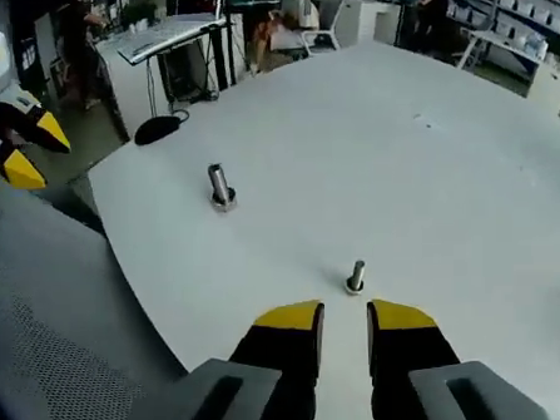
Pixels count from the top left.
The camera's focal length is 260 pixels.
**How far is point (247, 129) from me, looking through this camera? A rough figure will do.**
50 centimeters

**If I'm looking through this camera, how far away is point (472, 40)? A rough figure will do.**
193 centimeters

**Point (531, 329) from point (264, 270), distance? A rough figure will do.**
34 centimeters

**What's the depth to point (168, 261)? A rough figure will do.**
32 centimeters

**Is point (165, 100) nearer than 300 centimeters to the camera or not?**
yes

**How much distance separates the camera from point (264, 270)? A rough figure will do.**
30 centimeters

